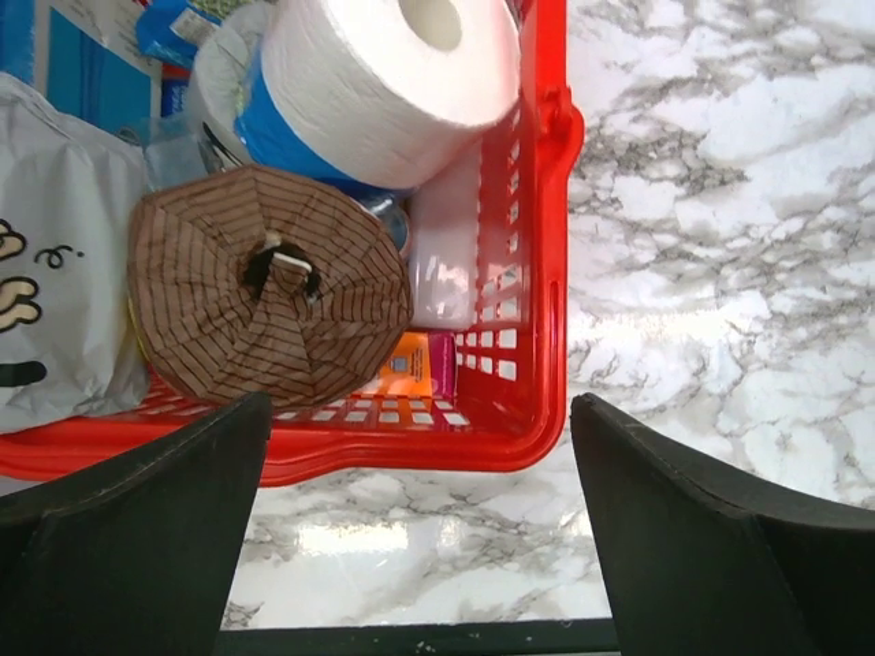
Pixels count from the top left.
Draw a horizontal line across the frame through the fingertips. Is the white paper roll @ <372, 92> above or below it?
above
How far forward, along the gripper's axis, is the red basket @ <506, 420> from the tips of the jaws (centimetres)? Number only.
4.2
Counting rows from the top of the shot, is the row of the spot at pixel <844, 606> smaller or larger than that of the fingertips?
larger
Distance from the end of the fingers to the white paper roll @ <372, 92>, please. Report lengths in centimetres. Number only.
13.6
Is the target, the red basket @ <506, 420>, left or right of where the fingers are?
right
